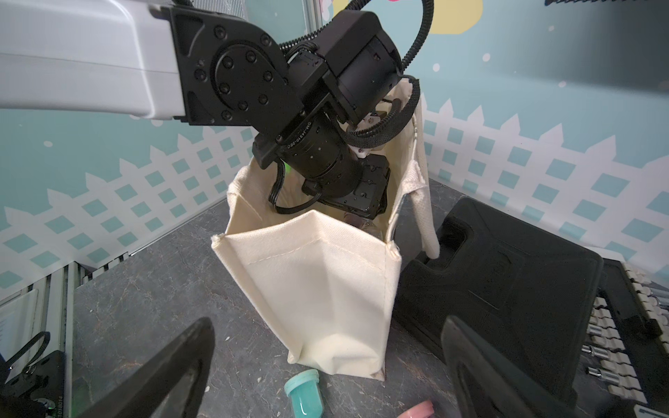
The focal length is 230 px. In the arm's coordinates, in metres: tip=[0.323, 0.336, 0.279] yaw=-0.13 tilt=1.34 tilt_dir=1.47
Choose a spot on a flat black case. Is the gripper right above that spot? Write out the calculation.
Flat black case: at (507, 282)
Going straight down, the gripper lands: below the picture
Gap right in the picture ≈ 0.208 m
Gap up in the picture ≈ 0.131 m
Picture right, in the arm's axes = (cos(yaw), sin(yaw)) = (cos(-0.13), sin(-0.13)) = (0.992, -0.130)
Picture up, in the arm's axes = (-sin(yaw), cos(yaw)) = (0.130, 0.992)
Move = gap right × picture right + gap up × picture up = 0.208 × (0.992, -0.130) + 0.131 × (0.130, 0.992) = (0.223, 0.103) m
New position = tip + move = (0.323, 0.336) + (0.223, 0.103) = (0.546, 0.439) m
Distance to move = √(0.223² + 0.103²) = 0.246 m
Lined up (within 0.02 m)? 0.246 ≥ 0.02, so no
